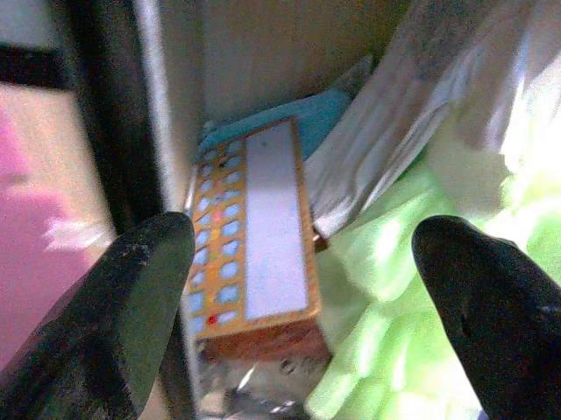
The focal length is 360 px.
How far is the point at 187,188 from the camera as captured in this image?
2.055ft

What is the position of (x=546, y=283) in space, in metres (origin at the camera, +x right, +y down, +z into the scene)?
(0.047, 0.013, 0.064)

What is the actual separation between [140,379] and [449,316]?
0.07 m

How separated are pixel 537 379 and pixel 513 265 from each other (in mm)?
20

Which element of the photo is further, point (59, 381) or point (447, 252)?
point (447, 252)

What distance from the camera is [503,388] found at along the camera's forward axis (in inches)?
2.57

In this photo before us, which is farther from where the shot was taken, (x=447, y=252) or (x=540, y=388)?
(x=447, y=252)

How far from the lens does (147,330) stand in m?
0.07

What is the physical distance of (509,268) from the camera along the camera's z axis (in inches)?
2.65

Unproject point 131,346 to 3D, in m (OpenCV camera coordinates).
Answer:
(-0.028, 0.025, 0.064)

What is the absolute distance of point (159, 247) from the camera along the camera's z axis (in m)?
0.08

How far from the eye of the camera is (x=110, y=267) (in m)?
0.07

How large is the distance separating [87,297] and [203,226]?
540 millimetres

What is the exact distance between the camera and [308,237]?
0.51m

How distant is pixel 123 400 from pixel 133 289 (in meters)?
0.02

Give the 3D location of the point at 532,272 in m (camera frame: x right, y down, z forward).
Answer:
(0.046, 0.012, 0.066)

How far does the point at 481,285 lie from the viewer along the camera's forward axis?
71mm

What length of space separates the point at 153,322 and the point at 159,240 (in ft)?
0.06

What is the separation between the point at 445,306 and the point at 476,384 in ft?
0.06

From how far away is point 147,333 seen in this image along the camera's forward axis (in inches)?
2.81
